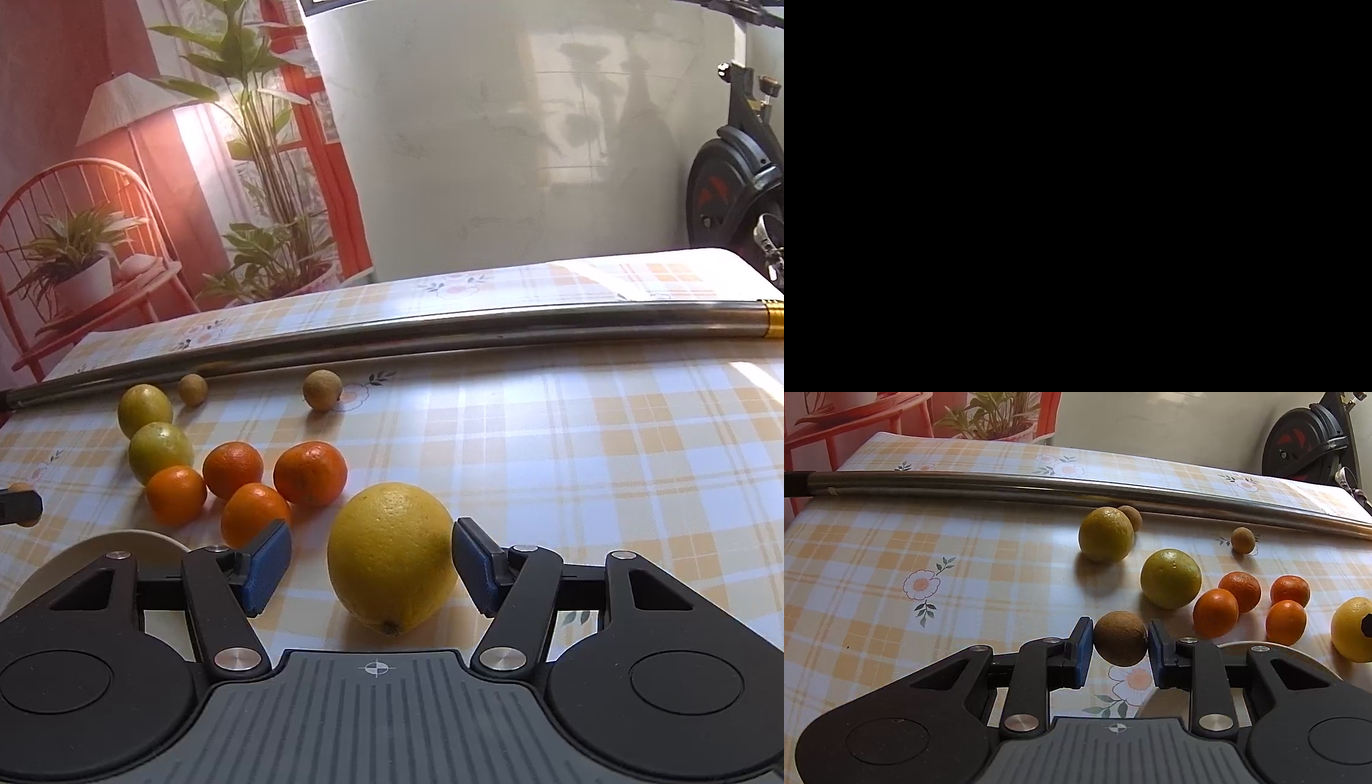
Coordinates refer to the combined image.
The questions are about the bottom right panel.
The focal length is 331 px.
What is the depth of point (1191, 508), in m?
0.348
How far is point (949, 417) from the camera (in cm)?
78.1
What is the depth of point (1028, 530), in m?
0.295
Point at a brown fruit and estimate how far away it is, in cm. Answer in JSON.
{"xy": [1121, 639], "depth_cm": 13.2}
